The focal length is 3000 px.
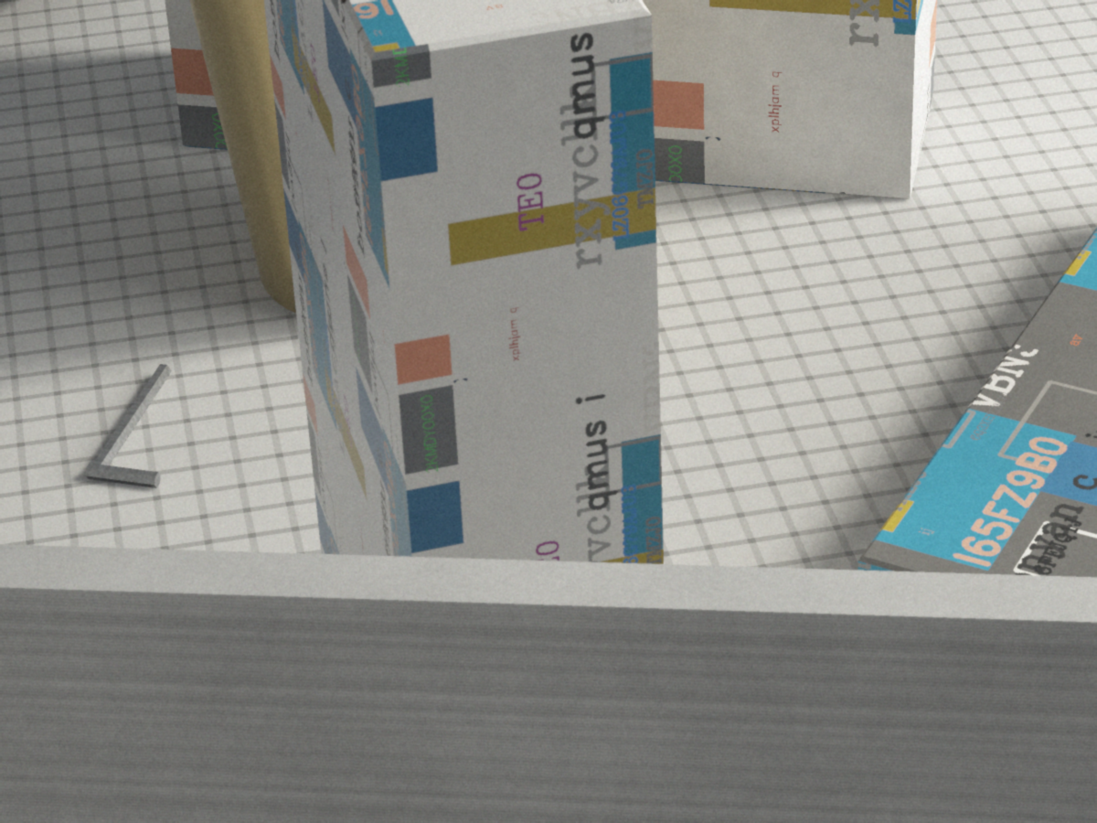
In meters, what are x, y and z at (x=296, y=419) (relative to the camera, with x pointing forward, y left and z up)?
(0.665, 0.056, -0.002)

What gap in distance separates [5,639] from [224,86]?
263mm

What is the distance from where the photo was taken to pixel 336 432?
0.52 m

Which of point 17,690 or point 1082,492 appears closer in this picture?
point 17,690

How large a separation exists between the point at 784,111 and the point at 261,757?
33.0 cm

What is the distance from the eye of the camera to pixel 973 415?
588 millimetres

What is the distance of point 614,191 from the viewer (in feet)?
1.43

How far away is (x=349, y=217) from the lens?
45.9 centimetres

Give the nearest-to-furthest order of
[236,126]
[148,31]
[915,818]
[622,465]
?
[915,818]
[622,465]
[236,126]
[148,31]

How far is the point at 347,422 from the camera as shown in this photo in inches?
19.87

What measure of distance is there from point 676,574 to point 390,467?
0.07 metres

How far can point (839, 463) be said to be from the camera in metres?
0.64

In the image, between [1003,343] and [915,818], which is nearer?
[915,818]

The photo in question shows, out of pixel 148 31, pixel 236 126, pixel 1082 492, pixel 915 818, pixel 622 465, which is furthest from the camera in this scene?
pixel 148 31

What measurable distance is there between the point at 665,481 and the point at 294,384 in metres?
0.09

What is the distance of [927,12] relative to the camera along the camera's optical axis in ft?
2.41

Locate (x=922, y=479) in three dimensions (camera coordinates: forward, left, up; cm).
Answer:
(57.1, -7.1, -1.3)

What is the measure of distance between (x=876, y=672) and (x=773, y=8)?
32.3 centimetres

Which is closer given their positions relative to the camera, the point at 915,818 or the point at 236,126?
the point at 915,818

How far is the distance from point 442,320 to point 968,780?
10.1 cm

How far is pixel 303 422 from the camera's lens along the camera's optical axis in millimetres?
664

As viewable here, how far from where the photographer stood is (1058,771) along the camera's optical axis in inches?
16.57

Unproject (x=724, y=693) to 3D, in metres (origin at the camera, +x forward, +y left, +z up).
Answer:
(0.419, -0.025, -0.039)
